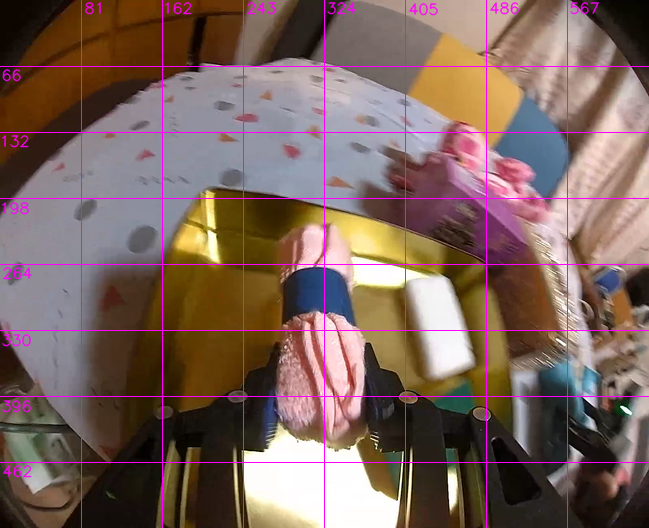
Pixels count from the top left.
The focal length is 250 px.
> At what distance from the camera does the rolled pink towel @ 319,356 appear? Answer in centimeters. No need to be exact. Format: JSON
{"value_cm": 9}
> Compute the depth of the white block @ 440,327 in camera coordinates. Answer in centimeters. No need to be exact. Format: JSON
{"value_cm": 20}
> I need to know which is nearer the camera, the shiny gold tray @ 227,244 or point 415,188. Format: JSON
{"value": "shiny gold tray @ 227,244"}
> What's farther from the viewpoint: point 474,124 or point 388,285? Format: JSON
{"value": "point 474,124"}
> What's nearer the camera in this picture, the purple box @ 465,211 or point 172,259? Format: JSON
{"value": "point 172,259"}
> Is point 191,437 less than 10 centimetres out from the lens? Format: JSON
{"value": true}
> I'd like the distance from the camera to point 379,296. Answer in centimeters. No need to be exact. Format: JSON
{"value_cm": 22}
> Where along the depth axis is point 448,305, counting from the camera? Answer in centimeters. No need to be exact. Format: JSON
{"value_cm": 22}
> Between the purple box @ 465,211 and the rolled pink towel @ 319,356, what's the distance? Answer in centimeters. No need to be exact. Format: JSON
{"value_cm": 19}
